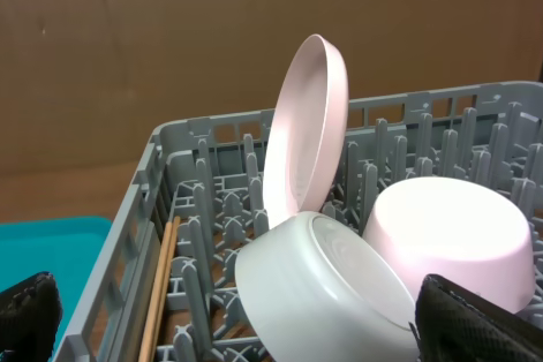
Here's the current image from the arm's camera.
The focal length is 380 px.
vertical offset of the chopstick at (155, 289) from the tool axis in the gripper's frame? down: 16.4 centimetres
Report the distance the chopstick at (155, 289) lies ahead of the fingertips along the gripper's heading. 17.0 centimetres
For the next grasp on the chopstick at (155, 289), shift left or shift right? left
